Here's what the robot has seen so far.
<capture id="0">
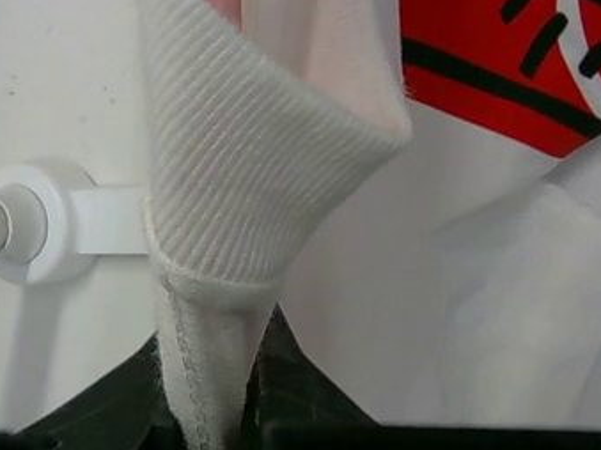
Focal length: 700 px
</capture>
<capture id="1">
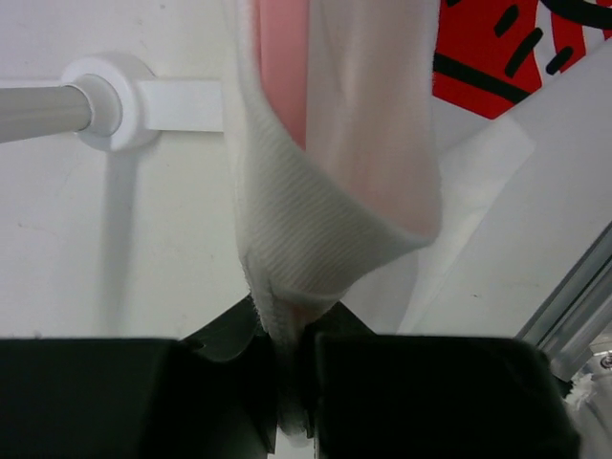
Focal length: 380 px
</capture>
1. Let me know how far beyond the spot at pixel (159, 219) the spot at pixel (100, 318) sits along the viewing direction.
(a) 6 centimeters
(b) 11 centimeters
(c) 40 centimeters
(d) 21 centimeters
a
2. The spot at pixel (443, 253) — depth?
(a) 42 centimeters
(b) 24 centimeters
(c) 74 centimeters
b
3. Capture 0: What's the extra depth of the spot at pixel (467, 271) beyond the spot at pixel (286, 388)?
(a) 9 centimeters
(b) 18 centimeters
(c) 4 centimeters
b
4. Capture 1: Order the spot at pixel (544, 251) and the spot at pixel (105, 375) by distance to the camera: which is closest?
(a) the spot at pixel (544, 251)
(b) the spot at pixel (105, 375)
b
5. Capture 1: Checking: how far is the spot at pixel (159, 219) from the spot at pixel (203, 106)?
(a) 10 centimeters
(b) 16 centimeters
a
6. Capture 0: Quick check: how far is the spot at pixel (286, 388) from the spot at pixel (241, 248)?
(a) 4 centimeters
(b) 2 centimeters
b
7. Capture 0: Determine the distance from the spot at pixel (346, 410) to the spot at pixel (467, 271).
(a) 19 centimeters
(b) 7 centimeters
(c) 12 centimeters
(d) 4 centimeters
a
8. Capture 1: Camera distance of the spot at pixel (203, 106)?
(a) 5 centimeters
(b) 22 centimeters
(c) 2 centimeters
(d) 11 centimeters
b
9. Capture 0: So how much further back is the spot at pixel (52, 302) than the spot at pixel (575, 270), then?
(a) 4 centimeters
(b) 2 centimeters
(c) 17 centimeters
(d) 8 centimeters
d
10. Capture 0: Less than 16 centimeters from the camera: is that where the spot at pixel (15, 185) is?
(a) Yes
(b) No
b
